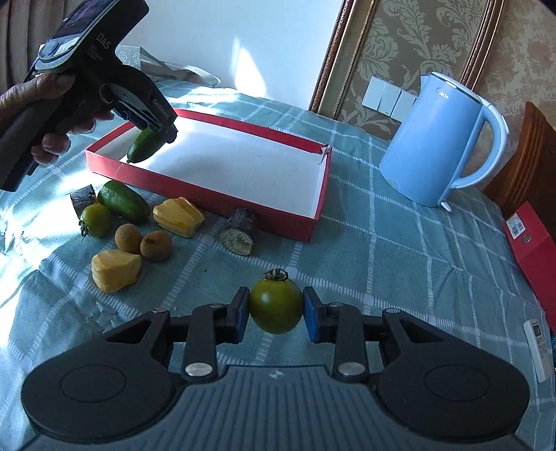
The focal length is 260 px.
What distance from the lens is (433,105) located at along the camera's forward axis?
0.341 m

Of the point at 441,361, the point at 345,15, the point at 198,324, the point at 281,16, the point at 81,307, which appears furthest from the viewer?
the point at 281,16

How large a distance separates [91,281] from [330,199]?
12.26 inches

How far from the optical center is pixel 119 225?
0.806 ft

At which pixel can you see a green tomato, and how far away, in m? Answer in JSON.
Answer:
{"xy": [276, 305], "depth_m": 0.126}

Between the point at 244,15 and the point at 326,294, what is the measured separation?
800 mm

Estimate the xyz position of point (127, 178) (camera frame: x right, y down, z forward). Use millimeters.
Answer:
(-181, -65, 278)

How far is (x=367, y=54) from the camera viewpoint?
0.527 metres

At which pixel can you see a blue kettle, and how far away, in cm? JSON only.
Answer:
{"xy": [434, 146], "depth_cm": 36.6}

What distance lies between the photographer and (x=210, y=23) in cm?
61.7

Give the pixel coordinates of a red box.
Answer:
[532, 243]

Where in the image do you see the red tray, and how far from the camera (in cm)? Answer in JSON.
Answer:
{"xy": [209, 205], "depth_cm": 27.7}

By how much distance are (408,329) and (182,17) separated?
38.83 inches

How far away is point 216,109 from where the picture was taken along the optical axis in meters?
0.501

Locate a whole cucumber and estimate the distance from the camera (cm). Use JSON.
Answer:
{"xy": [123, 201], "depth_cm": 23.7}

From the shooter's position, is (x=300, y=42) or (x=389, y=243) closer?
(x=389, y=243)

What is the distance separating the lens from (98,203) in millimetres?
234

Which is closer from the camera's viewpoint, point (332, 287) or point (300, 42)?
point (332, 287)

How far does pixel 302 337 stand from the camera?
8.34 inches

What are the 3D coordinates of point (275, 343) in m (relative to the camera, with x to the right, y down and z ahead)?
(0.000, 0.094, 0.203)

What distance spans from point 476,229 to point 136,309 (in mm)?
591

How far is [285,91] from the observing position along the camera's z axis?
0.719 metres
